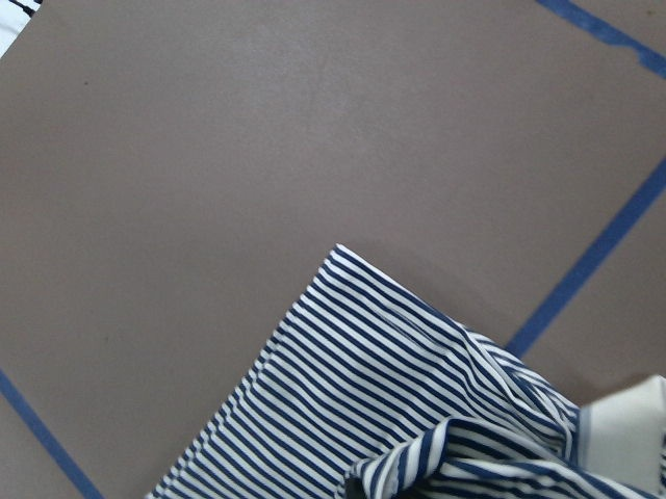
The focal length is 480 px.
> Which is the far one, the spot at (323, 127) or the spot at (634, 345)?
The spot at (323, 127).
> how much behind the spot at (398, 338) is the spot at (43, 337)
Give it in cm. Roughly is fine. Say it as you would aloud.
Six centimetres.
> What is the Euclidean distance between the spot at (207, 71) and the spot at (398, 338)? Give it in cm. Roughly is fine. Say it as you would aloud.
Twenty-one centimetres.
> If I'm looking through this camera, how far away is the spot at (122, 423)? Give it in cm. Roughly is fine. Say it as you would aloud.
Twenty-nine centimetres.
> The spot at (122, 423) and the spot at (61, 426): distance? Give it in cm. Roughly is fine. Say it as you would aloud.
Four centimetres.
